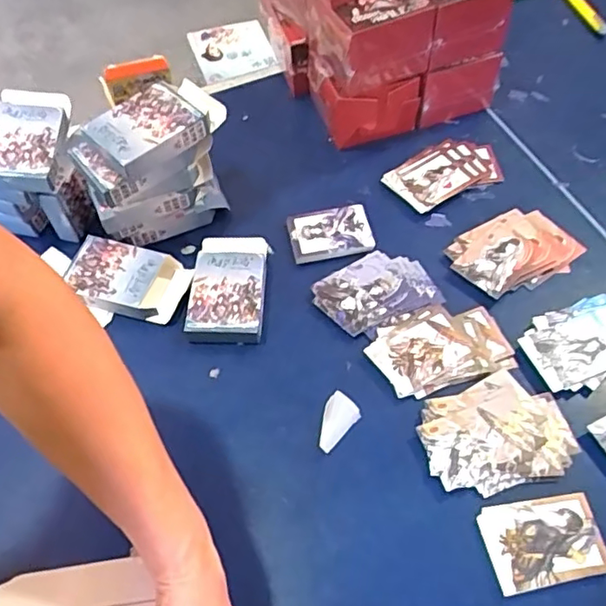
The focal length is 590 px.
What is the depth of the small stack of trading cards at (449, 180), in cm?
72.3
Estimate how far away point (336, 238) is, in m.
0.666
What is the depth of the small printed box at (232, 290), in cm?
63.4
